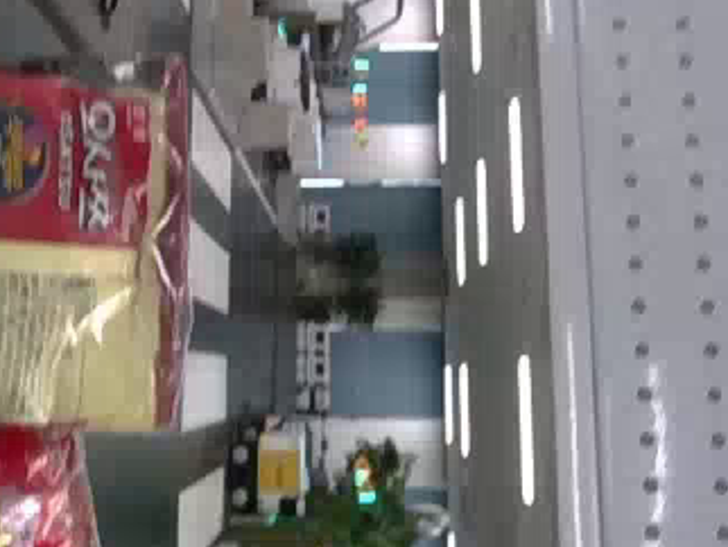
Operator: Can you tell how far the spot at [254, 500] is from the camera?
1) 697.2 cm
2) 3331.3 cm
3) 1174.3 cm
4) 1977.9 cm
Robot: 1
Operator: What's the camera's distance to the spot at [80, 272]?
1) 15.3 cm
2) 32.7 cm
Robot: 2
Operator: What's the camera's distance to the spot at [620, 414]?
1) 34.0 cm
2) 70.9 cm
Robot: 1
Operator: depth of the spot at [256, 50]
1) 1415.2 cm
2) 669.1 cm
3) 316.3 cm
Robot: 2
